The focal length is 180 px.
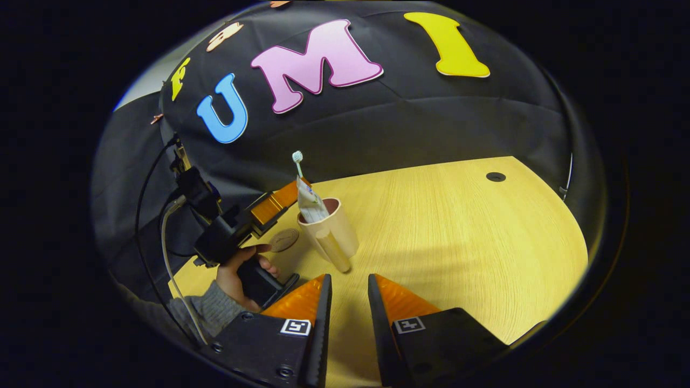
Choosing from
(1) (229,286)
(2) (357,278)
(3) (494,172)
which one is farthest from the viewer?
(3) (494,172)

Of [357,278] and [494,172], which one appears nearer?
[357,278]

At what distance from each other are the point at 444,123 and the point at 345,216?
1.288 ft

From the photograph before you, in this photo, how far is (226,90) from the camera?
1.322ft

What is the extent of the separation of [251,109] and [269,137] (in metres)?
0.144

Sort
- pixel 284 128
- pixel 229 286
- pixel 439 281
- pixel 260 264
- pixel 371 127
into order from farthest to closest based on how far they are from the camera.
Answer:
pixel 284 128
pixel 371 127
pixel 260 264
pixel 439 281
pixel 229 286

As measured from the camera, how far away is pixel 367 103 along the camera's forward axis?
0.397 metres

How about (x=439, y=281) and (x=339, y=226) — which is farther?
(x=339, y=226)

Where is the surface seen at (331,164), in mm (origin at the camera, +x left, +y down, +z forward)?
(51, -139, 592)

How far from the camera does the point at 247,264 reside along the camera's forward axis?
0.626 feet

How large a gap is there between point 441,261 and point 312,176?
0.569m

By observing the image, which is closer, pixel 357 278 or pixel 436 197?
pixel 357 278

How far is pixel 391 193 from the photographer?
0.416m

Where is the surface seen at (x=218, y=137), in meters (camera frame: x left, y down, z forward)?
(0.563, -0.311, 0.564)

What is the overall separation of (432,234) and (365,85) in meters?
0.422

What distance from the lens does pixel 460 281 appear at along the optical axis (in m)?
0.156

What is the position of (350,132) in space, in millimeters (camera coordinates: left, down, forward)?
(-14, -222, 479)

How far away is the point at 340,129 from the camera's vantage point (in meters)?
0.477

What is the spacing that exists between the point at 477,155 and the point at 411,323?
1.800 ft

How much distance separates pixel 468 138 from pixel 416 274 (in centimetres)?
44.1

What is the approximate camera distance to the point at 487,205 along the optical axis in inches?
9.61

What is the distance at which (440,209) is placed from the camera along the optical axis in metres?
0.294

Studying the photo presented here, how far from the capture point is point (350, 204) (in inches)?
17.23
